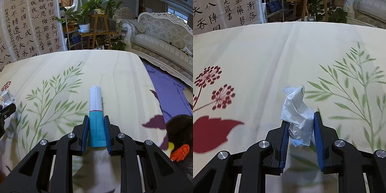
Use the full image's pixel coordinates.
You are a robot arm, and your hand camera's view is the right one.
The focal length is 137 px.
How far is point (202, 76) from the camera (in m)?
0.20
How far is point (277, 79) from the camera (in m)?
0.19
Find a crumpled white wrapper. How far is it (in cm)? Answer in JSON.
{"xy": [298, 113], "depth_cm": 10.4}
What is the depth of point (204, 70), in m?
0.21
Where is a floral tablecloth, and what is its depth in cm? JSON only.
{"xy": [255, 59], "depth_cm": 22.1}
